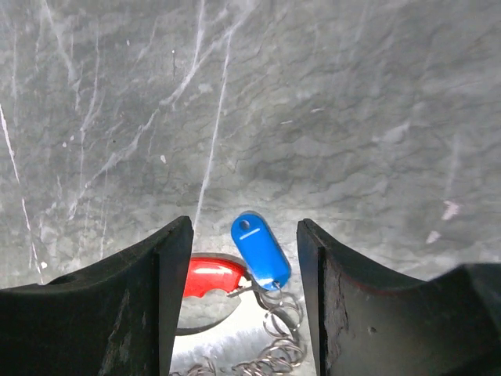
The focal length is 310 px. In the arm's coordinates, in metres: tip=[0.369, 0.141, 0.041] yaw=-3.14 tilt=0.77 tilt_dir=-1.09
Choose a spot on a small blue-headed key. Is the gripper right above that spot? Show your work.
Small blue-headed key: at (254, 240)
Where the gripper would land: (273, 204)
Gap right in the picture ≈ -0.009 m
Gap up in the picture ≈ -0.022 m
Picture right, in the arm's axes = (cos(yaw), sin(yaw)) = (cos(-3.14), sin(-3.14)) = (-1.000, -0.002)
Picture up, in the arm's axes = (-sin(yaw), cos(yaw)) = (0.002, -1.000)
Move = gap right · picture right + gap up · picture up = -0.009 · (-1.000, -0.002) + (-0.022) · (0.002, -1.000) = (0.009, 0.022) m
Goal = tip + move = (0.369, 0.141) + (0.009, 0.022) = (0.378, 0.163) m
Length of the move = √(0.009² + 0.022²) = 0.024 m
Lined up (within 0.02 m)? 0.024 ≥ 0.02, so no
